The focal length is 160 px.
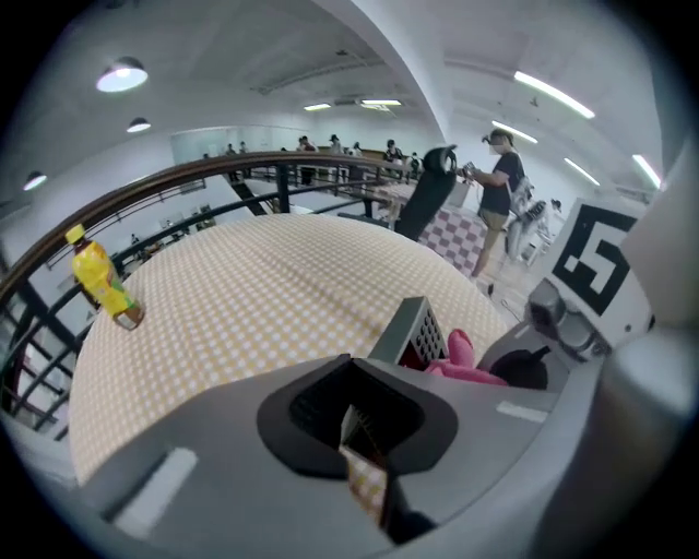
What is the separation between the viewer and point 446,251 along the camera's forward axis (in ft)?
4.312

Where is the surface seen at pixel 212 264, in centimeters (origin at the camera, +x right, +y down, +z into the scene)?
(-36.2, -3.1, 35.7)

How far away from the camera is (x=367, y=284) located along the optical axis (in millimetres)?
357

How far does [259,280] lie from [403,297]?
0.316 m

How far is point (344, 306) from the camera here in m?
0.308

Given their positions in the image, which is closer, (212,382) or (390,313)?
(212,382)

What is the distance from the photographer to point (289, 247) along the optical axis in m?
0.444

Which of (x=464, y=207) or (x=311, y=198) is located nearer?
(x=464, y=207)

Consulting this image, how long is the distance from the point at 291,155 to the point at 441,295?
42.34 inches

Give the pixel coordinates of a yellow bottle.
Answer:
(101, 280)

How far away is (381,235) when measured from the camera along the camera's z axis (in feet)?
1.810

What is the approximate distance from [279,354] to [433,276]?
0.390 m

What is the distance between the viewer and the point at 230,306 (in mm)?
279

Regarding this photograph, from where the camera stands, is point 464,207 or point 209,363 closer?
point 209,363

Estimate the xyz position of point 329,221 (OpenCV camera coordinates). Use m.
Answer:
(-0.079, -0.211, 0.601)

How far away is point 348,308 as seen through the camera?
0.305 m

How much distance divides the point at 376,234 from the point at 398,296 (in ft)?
0.937

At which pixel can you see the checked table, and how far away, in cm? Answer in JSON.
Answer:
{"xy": [247, 286], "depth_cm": 32.0}

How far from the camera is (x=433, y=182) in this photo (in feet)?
2.459
